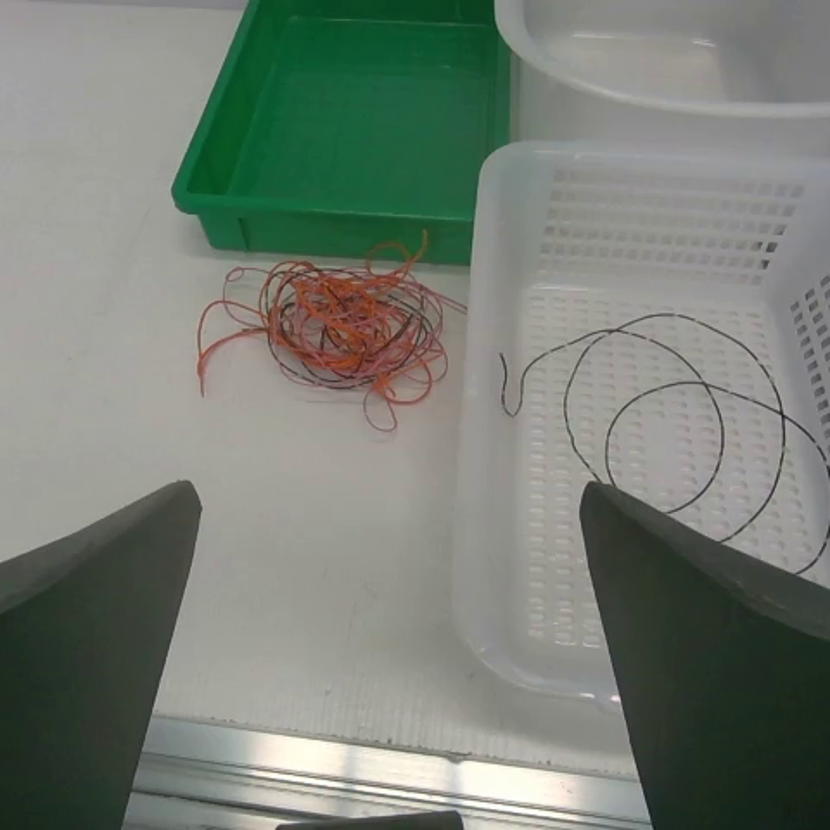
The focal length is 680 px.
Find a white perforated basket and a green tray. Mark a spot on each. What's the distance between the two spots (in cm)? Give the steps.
White perforated basket: at (804, 258), depth ~ 46.7 cm
Green tray: at (355, 120), depth ~ 62.8 cm
Gap in the image plane ~ 36.3 cm
Depth gap = 62.8 - 46.7 = 16.1 cm
Total distance = sqrt(gap in the image plane**2 + depth gap**2) = sqrt(36.3**2 + 16.1**2) = 39.7 cm
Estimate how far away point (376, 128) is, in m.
0.621
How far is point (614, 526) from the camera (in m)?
0.130
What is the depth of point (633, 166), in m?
0.443
